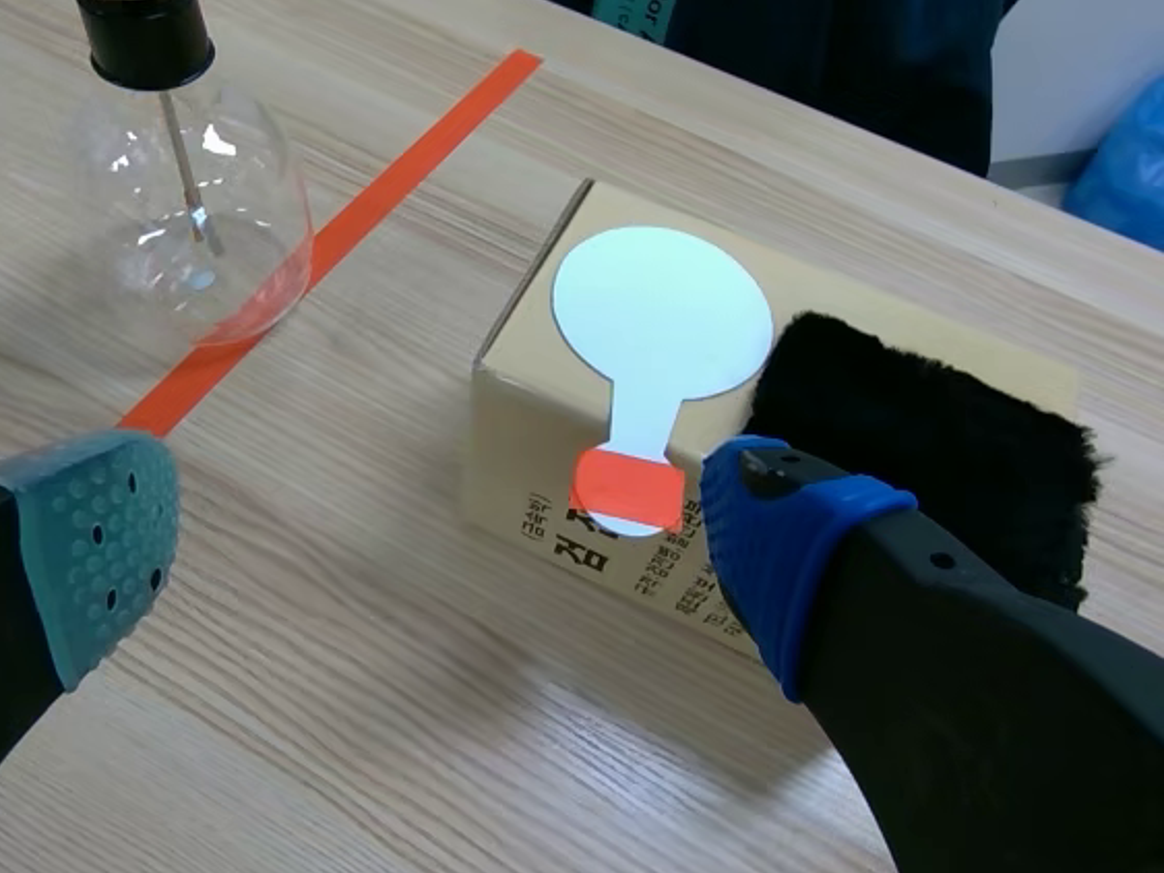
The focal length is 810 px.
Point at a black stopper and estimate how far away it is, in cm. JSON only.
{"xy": [151, 46], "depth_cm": 25.9}
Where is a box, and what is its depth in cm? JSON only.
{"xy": [536, 398], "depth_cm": 24.2}
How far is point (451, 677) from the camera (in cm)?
29.8
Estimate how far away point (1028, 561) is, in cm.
23.2
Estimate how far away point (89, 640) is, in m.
0.104
